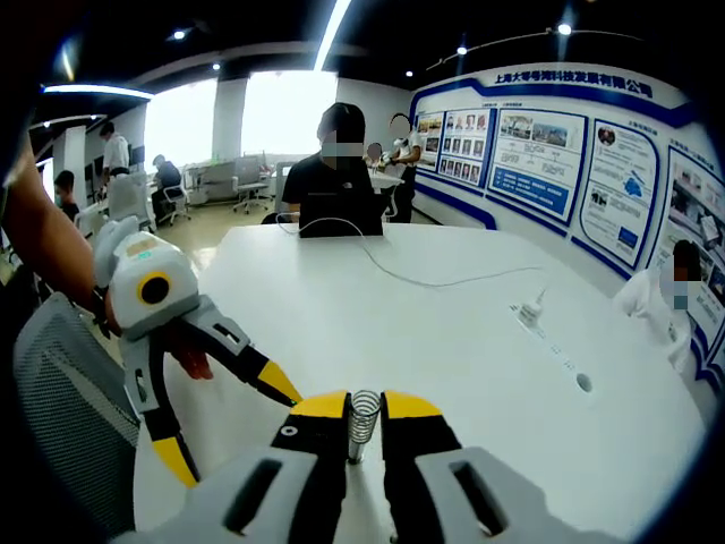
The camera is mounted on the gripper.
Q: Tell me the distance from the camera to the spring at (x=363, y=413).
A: 0.11 m.
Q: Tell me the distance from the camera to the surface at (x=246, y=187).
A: 3.36 m.
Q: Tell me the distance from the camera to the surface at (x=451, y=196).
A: 3.23 m.
